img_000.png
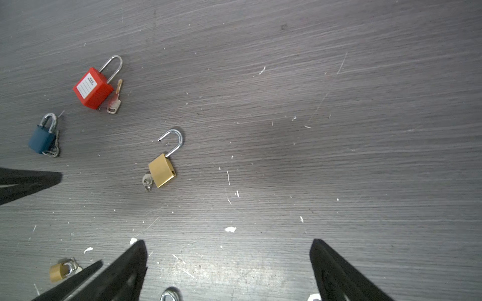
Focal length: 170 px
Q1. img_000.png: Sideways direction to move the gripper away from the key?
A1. right

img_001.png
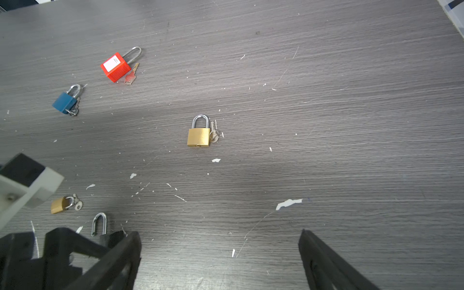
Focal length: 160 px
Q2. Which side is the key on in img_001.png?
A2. left

